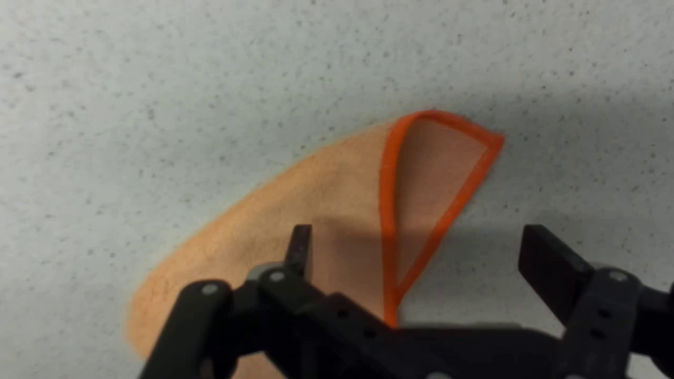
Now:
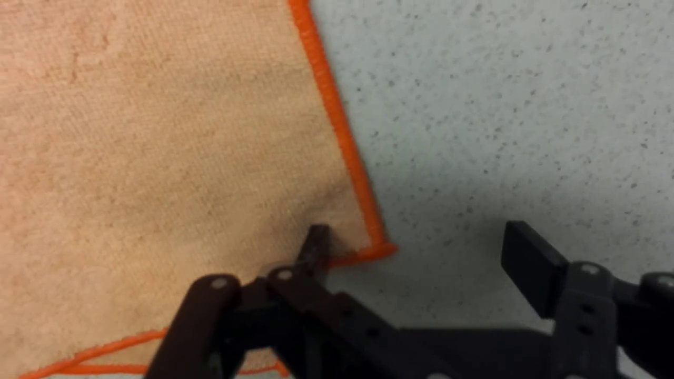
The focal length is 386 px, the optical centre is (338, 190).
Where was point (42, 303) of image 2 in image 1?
hidden
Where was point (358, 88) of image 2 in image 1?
[546, 88]
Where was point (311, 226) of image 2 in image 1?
on the gripper
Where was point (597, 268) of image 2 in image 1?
on the gripper
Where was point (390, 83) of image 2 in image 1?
[573, 74]
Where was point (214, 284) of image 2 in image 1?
on the gripper
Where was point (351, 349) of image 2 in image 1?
on the gripper
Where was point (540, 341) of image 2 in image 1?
on the gripper
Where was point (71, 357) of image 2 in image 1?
hidden
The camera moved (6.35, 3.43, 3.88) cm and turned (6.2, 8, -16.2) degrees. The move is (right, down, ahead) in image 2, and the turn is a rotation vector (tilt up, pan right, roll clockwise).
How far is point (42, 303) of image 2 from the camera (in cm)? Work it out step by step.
In image 1: hidden, so can't triangulate
Depth by eye ≈ 16.1 cm
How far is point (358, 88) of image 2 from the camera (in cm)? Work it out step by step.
In image 1: (546, 88)
Lens distortion: small
With the camera's turn undone = (546, 88) rotated by (-6.2, -8, 16.2) degrees = (492, 186)
Parallax in x = 492 - 358 = 134 px
Pixels from centre = 492 - 338 = 154 px
Depth = (focal length × move right - pixels from centre × move ahead) / parallax = (386 × 6.35 - 154 × 3.88) / 134 = (2451.1 - 597.52) / 134 = 1853.58 / 134 = 13.8 cm
